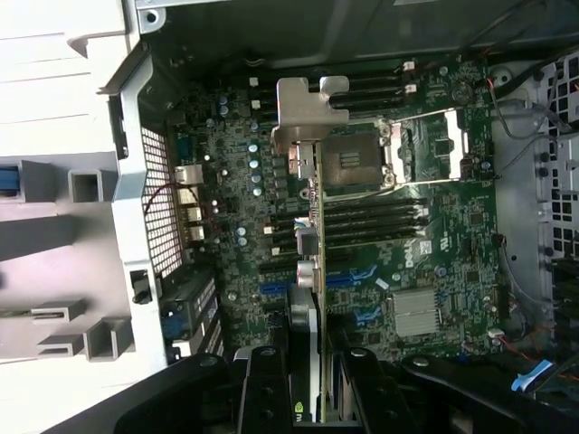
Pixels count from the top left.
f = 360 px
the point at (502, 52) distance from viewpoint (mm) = 344
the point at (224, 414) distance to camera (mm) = 98
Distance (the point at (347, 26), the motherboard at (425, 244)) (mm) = 212
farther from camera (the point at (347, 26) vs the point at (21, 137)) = point at (21, 137)
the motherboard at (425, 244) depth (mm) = 353
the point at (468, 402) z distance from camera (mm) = 84
